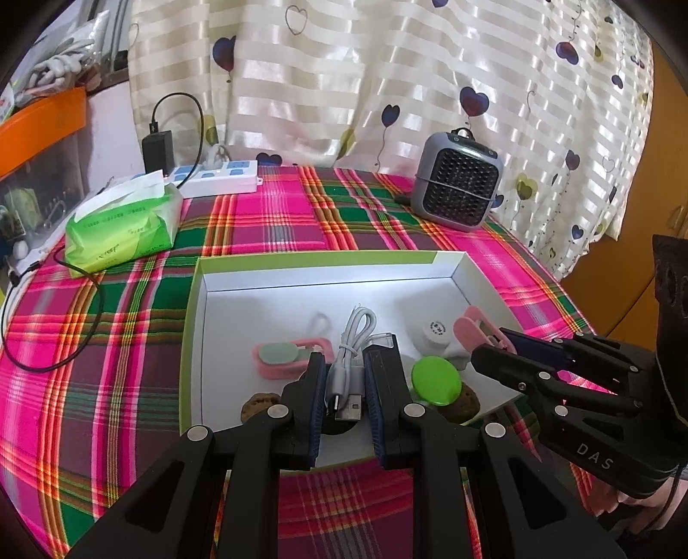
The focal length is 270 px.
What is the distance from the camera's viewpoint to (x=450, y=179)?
311 mm

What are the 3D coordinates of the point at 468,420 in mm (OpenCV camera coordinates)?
(82, 84, 145)

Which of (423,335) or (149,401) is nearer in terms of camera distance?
(149,401)

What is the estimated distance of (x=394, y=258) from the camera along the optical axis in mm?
223

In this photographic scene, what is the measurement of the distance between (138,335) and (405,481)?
210mm

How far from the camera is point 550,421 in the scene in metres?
0.078

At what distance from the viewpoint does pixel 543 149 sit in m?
0.454

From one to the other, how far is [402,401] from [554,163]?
30.21 inches

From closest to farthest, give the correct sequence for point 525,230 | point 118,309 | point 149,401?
point 149,401
point 118,309
point 525,230

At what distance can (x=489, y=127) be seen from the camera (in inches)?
16.11

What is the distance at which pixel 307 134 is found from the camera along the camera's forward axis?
1.294 feet

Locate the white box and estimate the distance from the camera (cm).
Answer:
[326, 257], 20.4 cm

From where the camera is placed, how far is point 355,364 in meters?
0.122

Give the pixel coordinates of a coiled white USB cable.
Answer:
(351, 357)

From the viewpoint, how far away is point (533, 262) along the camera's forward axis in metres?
0.356

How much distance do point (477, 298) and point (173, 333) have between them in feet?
0.868

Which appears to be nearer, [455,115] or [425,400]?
[425,400]

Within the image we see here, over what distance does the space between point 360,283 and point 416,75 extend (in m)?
0.388

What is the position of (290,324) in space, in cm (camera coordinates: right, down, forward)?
(-3.9, 2.4, 19.0)
